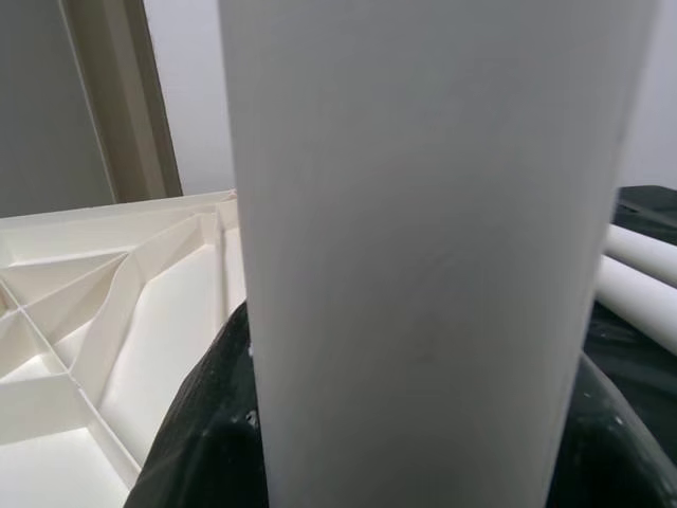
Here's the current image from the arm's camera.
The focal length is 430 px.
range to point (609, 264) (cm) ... 26.7
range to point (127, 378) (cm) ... 22.3
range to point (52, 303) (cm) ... 28.8
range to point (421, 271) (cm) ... 5.0
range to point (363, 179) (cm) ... 4.7
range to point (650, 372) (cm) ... 21.4
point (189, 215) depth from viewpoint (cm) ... 45.3
